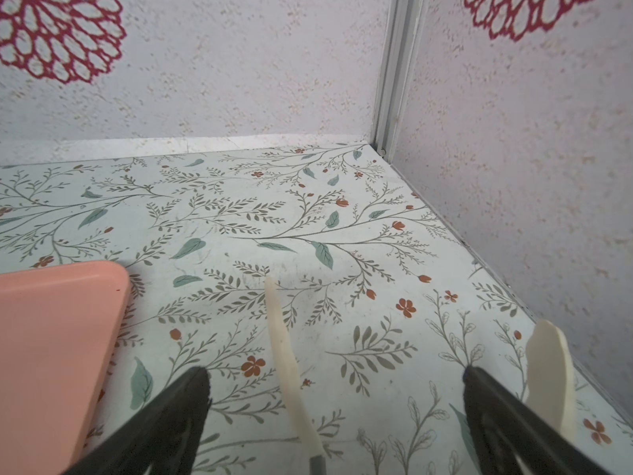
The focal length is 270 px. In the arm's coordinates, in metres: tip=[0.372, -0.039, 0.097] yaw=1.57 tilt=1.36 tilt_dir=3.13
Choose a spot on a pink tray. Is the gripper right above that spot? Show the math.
Pink tray: pixel (40, 319)
Spot straight below the gripper: (327, 458)
Error right in the picture ≈ -0.208 m
Error up in the picture ≈ 0.072 m
Picture right, in the arm's axes = (cos(yaw), sin(yaw)) = (cos(1.57), sin(1.57)) = (0.001, 1.000)
Picture up, in the arm's axes = (-sin(yaw), cos(yaw)) = (-1.000, 0.001)
Move = error right · picture right + error up · picture up = -0.208 · (0.001, 1.000) + 0.072 · (-1.000, 0.001) = (-0.072, -0.208) m
New position = tip + move = (0.372, -0.039) + (-0.072, -0.208) = (0.300, -0.247) m
Distance to move = √((-0.072)² + (-0.208)²) = 0.220 m
Lined up (within 0.02 m)? 0.220 ≥ 0.02, so no
